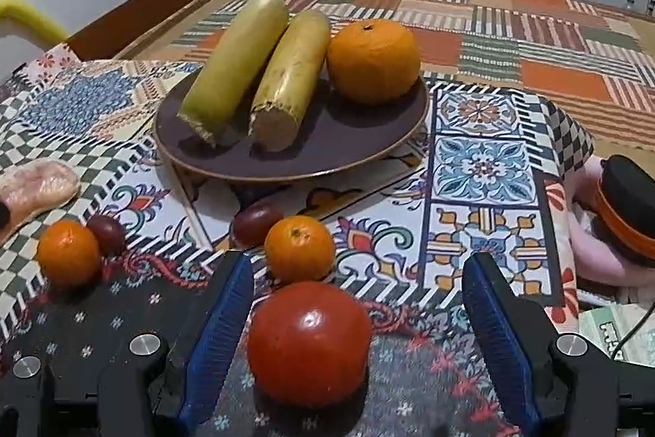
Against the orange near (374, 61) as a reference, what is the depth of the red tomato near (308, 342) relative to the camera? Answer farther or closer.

closer

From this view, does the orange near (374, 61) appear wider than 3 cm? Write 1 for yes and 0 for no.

1

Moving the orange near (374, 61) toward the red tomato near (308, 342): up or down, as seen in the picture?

down

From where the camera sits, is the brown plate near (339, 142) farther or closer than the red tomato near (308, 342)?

farther

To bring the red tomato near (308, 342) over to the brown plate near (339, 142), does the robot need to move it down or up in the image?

up

